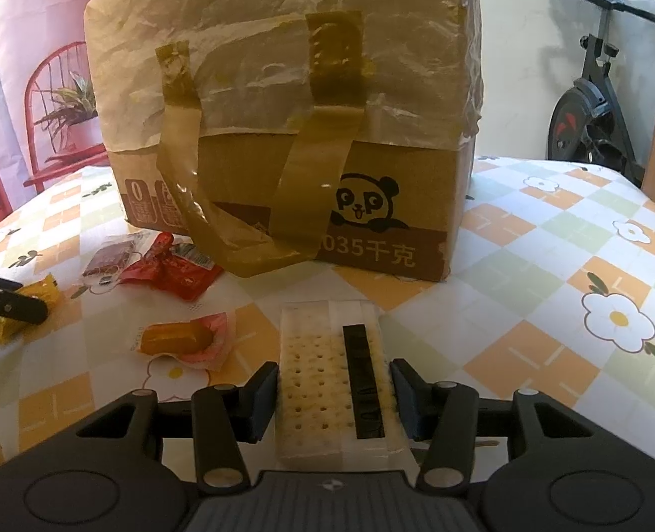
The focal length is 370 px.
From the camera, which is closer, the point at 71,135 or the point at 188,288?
the point at 188,288

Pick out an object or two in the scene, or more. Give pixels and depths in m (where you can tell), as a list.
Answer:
- exercise bike [587,121]
- orange sweet [180,339]: 0.186 m

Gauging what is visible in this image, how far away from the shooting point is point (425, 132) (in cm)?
17.4

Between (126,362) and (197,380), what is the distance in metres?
0.051

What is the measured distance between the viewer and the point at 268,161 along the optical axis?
0.219 metres

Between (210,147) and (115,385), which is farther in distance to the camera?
(210,147)

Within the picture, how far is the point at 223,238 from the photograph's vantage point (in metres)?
0.206

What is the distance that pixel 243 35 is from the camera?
177 mm

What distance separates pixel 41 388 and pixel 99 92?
0.232 metres

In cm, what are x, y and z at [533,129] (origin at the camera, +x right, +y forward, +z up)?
(91.9, 141.5, 62.1)

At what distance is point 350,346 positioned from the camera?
5.61 inches

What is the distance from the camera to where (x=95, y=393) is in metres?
0.168

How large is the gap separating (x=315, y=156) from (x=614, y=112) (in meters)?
1.196

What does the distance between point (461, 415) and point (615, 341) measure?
0.164 metres

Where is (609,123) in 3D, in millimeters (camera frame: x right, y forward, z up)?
(891, 875, 464)

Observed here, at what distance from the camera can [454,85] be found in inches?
6.15

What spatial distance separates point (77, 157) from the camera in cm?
90.6

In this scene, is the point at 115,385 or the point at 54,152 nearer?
the point at 115,385
